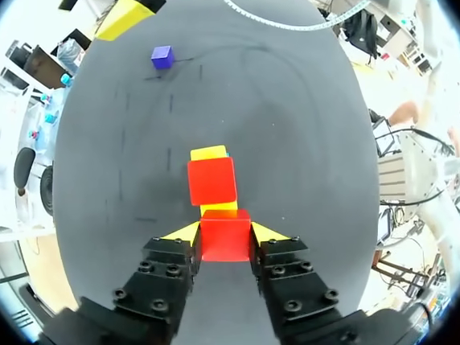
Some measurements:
The span of the red cube located at (212, 185) from edge to edge is 3.0 centimetres.
Of the red cube located at (212, 185) and the purple cube located at (162, 56), the one in front from the camera's view is the red cube.
